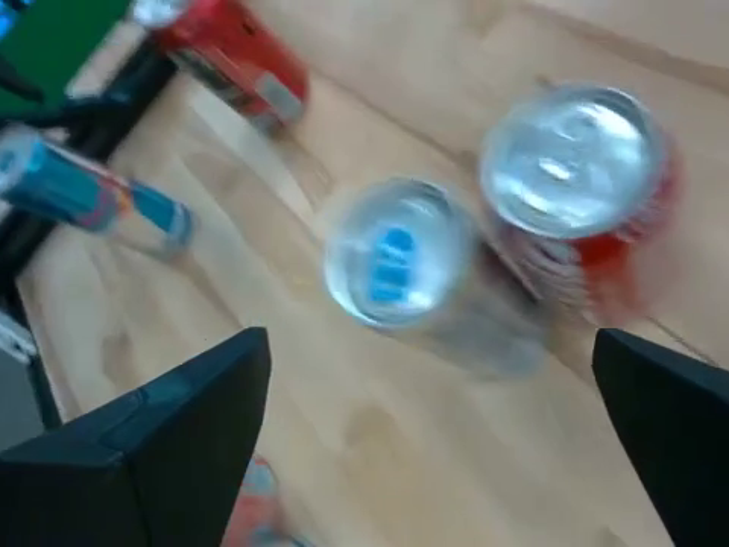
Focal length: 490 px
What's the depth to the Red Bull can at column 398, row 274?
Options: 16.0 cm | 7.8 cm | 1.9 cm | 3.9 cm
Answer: 16.0 cm
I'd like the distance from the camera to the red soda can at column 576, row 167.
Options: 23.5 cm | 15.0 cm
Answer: 15.0 cm
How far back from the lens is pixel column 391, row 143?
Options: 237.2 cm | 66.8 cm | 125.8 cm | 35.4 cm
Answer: 35.4 cm
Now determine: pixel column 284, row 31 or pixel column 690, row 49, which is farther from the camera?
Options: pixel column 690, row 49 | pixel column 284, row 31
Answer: pixel column 284, row 31
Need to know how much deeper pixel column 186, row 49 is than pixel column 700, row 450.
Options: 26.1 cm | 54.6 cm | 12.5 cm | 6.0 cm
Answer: 26.1 cm
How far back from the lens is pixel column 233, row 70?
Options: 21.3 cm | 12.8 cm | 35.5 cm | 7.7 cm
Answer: 35.5 cm
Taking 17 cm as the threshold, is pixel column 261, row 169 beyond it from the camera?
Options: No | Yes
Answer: Yes
